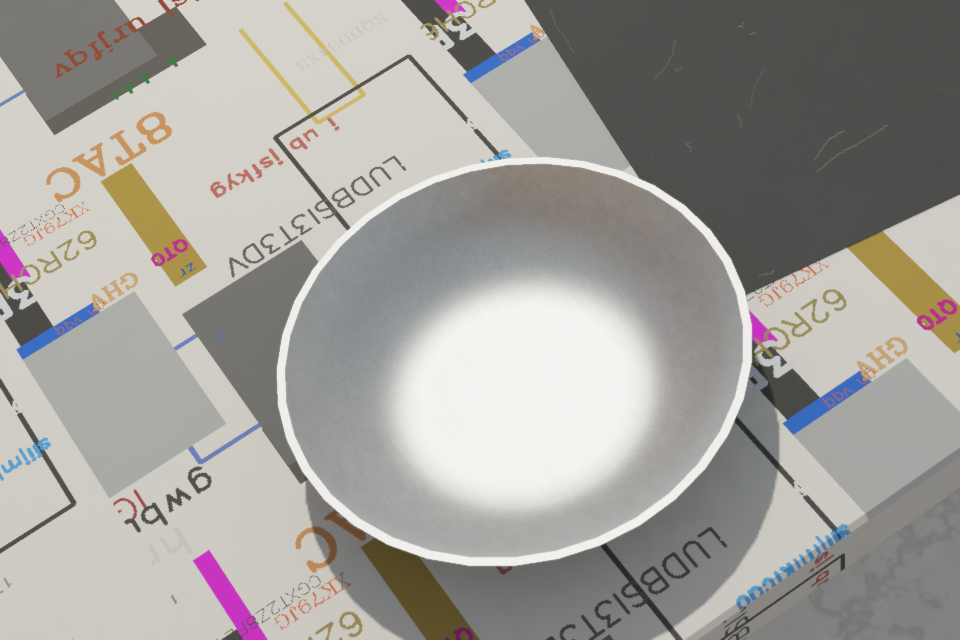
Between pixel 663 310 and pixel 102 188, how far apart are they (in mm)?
254

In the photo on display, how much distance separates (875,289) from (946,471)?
79 millimetres

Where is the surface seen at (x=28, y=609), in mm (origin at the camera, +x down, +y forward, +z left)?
(108, 723, 168)

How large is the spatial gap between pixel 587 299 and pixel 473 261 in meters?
0.05

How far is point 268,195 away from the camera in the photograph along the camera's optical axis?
0.81 m

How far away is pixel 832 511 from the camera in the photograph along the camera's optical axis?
2.266ft

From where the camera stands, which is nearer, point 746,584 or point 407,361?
point 746,584

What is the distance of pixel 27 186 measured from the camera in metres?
0.84

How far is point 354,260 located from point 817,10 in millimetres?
228

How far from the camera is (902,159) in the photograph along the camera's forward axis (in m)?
0.77

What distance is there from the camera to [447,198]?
2.484 feet

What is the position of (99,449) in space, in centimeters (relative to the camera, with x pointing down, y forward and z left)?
(5.0, 75.6, 14.8)

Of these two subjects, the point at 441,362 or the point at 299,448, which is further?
the point at 441,362

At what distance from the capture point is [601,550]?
697 millimetres

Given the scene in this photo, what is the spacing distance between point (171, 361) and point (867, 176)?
0.28 m

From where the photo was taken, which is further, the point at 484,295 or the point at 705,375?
the point at 484,295

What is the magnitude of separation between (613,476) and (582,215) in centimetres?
10.8

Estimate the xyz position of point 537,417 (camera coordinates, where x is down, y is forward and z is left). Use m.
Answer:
(0.036, 0.727, -0.021)

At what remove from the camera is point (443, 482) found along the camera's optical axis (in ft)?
2.36

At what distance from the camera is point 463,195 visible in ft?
2.48

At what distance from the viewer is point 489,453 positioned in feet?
2.37
